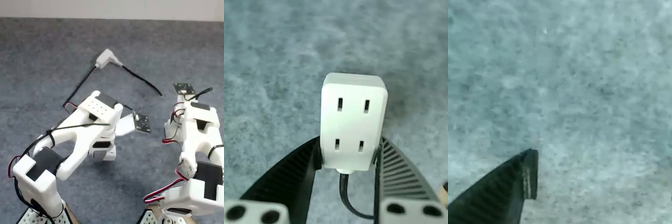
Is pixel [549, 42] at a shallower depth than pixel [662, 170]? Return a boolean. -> true
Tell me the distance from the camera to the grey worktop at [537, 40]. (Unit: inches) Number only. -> 3.9
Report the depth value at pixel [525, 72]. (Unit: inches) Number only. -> 4.1
